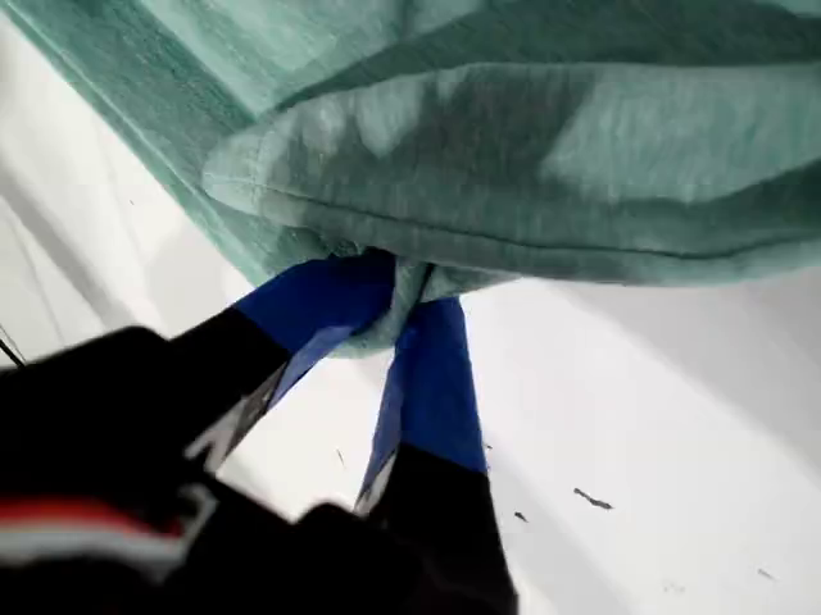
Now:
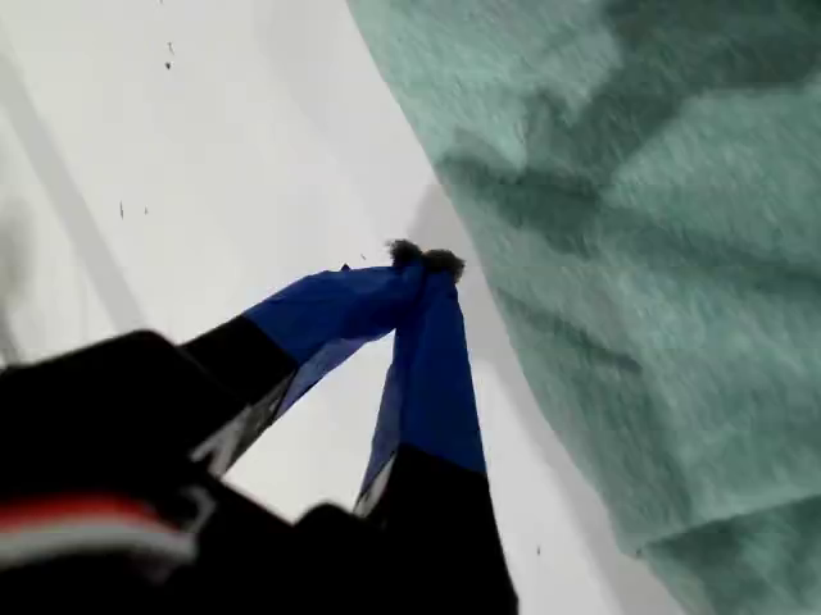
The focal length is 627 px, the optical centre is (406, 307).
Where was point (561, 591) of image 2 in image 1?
out of view
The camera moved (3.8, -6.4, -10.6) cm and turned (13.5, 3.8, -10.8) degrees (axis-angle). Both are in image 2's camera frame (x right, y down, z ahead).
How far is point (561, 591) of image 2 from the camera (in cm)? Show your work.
Same point in image 1: out of view, so can't triangulate
Depth by eye ≈ 18.6 cm
